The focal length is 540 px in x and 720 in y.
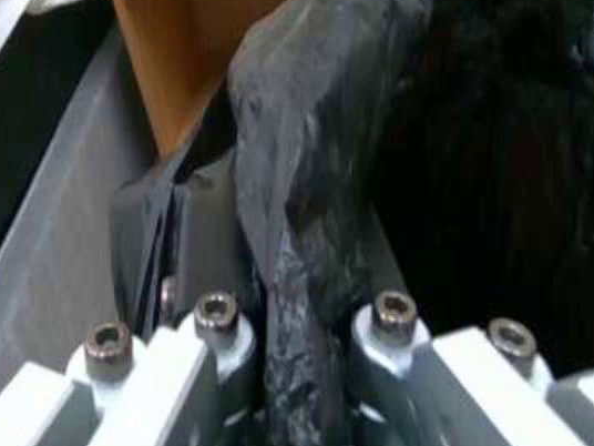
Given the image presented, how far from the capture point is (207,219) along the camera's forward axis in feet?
0.392

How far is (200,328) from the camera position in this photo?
0.313 ft

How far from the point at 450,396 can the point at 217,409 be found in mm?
37

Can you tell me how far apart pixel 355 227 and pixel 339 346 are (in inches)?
0.74

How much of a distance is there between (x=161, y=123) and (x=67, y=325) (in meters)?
0.288

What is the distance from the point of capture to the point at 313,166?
105mm

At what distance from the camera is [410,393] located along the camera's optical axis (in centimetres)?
9.3

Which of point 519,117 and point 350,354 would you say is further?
point 519,117

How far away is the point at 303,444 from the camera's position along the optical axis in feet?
0.297

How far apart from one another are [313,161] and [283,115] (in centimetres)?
1.2

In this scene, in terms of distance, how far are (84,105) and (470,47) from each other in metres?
0.644

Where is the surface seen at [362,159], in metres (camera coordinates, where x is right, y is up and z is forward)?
(0.013, 0.010, 0.114)

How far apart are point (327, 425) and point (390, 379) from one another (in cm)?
1.2

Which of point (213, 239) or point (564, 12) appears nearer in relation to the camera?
point (213, 239)

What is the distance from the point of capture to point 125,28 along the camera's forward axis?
70.6 centimetres

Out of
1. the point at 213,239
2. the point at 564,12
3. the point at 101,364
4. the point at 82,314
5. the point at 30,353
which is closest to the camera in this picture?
the point at 101,364

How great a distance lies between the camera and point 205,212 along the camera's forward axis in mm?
121

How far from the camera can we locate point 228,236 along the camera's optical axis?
116mm

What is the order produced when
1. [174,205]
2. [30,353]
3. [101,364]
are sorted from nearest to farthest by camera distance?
1. [101,364]
2. [174,205]
3. [30,353]

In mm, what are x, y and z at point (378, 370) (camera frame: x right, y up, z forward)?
(13, -18, 95)

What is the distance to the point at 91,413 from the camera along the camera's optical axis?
0.086m

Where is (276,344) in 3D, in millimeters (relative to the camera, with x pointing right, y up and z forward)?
(-4, -16, 96)

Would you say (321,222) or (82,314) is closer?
(321,222)
